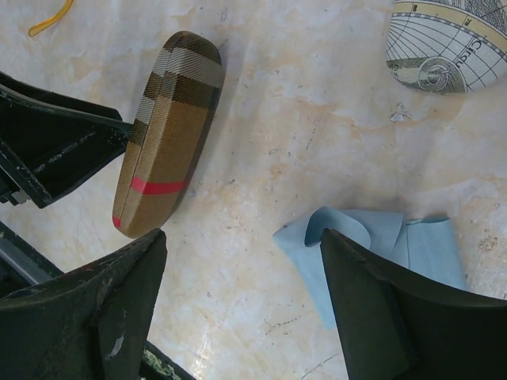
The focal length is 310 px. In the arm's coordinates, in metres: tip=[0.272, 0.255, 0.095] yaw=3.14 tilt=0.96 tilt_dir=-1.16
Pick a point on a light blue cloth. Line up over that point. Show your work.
Light blue cloth: at (421, 245)
Where the gripper would land: (294, 221)
Error right in the picture ~ 0.075 m
Error up in the picture ~ -0.012 m
Picture right, in the arm's axes = (cos(yaw), sin(yaw)) = (cos(3.14), sin(3.14)) = (-1.000, 0.002)
Picture up, in the arm's axes = (-sin(yaw), cos(yaw)) = (-0.002, -1.000)
Move = error right * picture right + error up * picture up = 0.075 * (-1.000, 0.002) + (-0.012) * (-0.002, -1.000) = (-0.075, 0.012) m
Goal = tip + move = (0.272, 0.255) + (-0.075, 0.012) = (0.197, 0.267) m
Distance to move = sqrt((-0.075)**2 + 0.012**2) = 0.076 m
Lined up before moving (within 0.02 m)? 0.076 >= 0.02, so no
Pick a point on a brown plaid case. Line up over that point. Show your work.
Brown plaid case: at (178, 104)
Where the gripper would land: (294, 221)
Error right in the picture ~ -0.067 m
Error up in the picture ~ 0.077 m
Picture right, in the arm's axes = (cos(yaw), sin(yaw)) = (cos(3.14), sin(3.14)) = (-1.000, 0.002)
Picture up, in the arm's axes = (-sin(yaw), cos(yaw)) = (-0.002, -1.000)
Move = error right * picture right + error up * picture up = -0.067 * (-1.000, 0.002) + 0.077 * (-0.002, -1.000) = (0.067, -0.077) m
Goal = tip + move = (0.272, 0.255) + (0.067, -0.077) = (0.339, 0.178) m
Distance to move = sqrt(0.067**2 + (-0.077)**2) = 0.102 m
Lined up before moving (within 0.02 m)? 0.102 >= 0.02, so no
